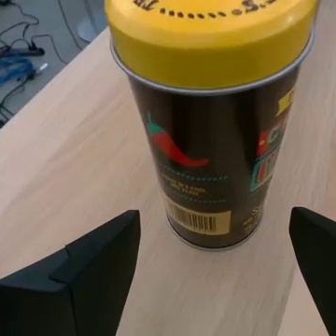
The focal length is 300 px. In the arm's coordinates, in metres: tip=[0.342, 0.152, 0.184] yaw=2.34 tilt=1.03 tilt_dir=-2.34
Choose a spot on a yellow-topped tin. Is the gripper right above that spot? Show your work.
Yellow-topped tin: pixel (213, 111)
Where the gripper would land: (217, 268)
Offset right in the image ≈ -0.002 m
Offset up in the image ≈ 0.006 m
Image right, in the arm's axes = (cos(yaw), sin(yaw)) = (cos(2.34), sin(2.34)) = (-0.696, 0.718)
Image up, in the arm's axes = (-sin(yaw), cos(yaw)) = (-0.718, -0.696)
Move = offset right × image right + offset up × image up = -0.002 × (-0.696, 0.718) + 0.006 × (-0.718, -0.696) = (-0.003, -0.006) m
Target = tip + move = (0.342, 0.152) + (-0.003, -0.006) = (0.339, 0.146) m
Distance to move = √((-0.003)² + (-0.006)²) = 0.007 m
Lined up (within 0.02 m)? 0.007 < 0.02, so yes
